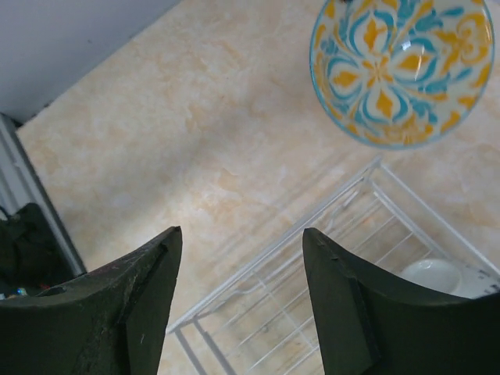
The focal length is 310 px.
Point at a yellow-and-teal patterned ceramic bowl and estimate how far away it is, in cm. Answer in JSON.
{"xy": [401, 66], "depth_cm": 24.4}
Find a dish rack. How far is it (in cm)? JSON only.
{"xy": [254, 327], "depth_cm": 38.3}
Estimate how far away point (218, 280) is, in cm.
40.6
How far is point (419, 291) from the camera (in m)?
0.074
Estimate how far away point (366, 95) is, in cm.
24.8
